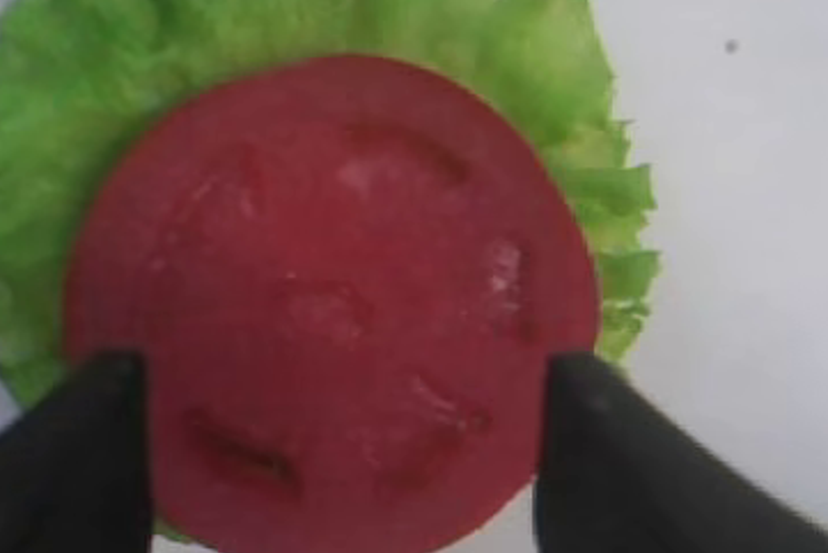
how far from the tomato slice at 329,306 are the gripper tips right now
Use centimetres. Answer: Close to 5 centimetres.
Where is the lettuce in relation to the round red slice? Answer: The lettuce is under the round red slice and sticks out around it.
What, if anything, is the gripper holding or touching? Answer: The gripper's two dark fingers are on either side of the tomato slice, but it's not clear whether they are touching it.
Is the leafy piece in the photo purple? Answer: No, it's green.
